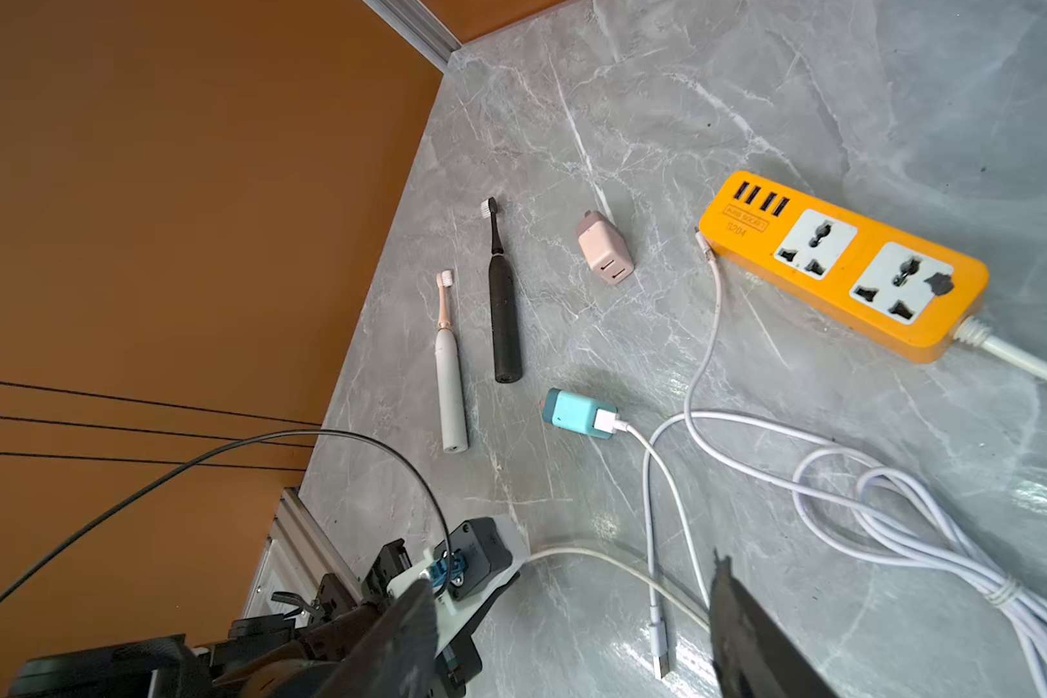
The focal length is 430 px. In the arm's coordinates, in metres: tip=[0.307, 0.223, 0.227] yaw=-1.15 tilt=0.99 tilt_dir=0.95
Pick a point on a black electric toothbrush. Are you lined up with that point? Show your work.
Black electric toothbrush: at (508, 369)
Where the gripper would land if lowered straight down: (800, 550)
Gap right in the picture: about -0.233 m
Gap up in the picture: about 0.141 m
Picture right, in the arm's axes = (cos(yaw), sin(yaw)) = (cos(-1.15), sin(-1.15)) = (0.408, -0.913)
Picture up, in the arm's axes = (-sin(yaw), cos(yaw)) = (0.913, 0.408)
Move = gap right * picture right + gap up * picture up = -0.233 * (0.408, -0.913) + 0.141 * (0.913, 0.408) = (0.034, 0.270) m
Goal = tip + move = (0.307, 0.223) + (0.034, 0.270) = (0.341, 0.493) m
Length of the move = sqrt(0.034^2 + 0.270^2) = 0.272 m
Lined up (within 0.02 m)? 0.272 >= 0.02, so no
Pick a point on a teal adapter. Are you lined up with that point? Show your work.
Teal adapter: at (569, 409)
Where the gripper would land if lowered straight down: (800, 550)
Gap right in the picture: about -0.148 m
Gap up in the picture: about 0.091 m
Picture right, in the arm's axes = (cos(yaw), sin(yaw)) = (cos(-1.15), sin(-1.15)) = (0.408, -0.913)
Picture up, in the arm's axes = (-sin(yaw), cos(yaw)) = (0.913, 0.408)
Move = gap right * picture right + gap up * picture up = -0.148 * (0.408, -0.913) + 0.091 * (0.913, 0.408) = (0.023, 0.172) m
Goal = tip + move = (0.307, 0.223) + (0.023, 0.172) = (0.330, 0.395) m
Length of the move = sqrt(0.023^2 + 0.172^2) = 0.174 m
Lined up (within 0.02 m)? 0.174 >= 0.02, so no
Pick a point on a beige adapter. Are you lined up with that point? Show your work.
Beige adapter: at (603, 246)
Where the gripper would land if lowered straight down: (800, 550)
Gap right in the picture: about -0.104 m
Gap up in the picture: about 0.210 m
Picture right, in the arm's axes = (cos(yaw), sin(yaw)) = (cos(-1.15), sin(-1.15)) = (0.408, -0.913)
Picture up, in the arm's axes = (-sin(yaw), cos(yaw)) = (0.913, 0.408)
Move = gap right * picture right + gap up * picture up = -0.104 * (0.408, -0.913) + 0.210 * (0.913, 0.408) = (0.149, 0.181) m
Goal = tip + move = (0.307, 0.223) + (0.149, 0.181) = (0.456, 0.404) m
Length of the move = sqrt(0.149^2 + 0.181^2) = 0.234 m
Lined up (within 0.02 m)? 0.234 >= 0.02, so no
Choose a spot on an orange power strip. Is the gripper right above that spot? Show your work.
Orange power strip: at (891, 284)
Where the gripper would land if lowered straight down: (800, 550)
Gap right in the picture: about 0.072 m
Gap up in the picture: about 0.128 m
Picture right, in the arm's axes = (cos(yaw), sin(yaw)) = (cos(-1.15), sin(-1.15)) = (0.408, -0.913)
Picture up, in the arm's axes = (-sin(yaw), cos(yaw)) = (0.913, 0.408)
Move = gap right * picture right + gap up * picture up = 0.072 * (0.408, -0.913) + 0.128 * (0.913, 0.408) = (0.146, -0.014) m
Goal = tip + move = (0.307, 0.223) + (0.146, -0.014) = (0.453, 0.209) m
Length of the move = sqrt(0.146^2 + (-0.014)^2) = 0.147 m
Lined up (within 0.02 m)? 0.147 >= 0.02, so no
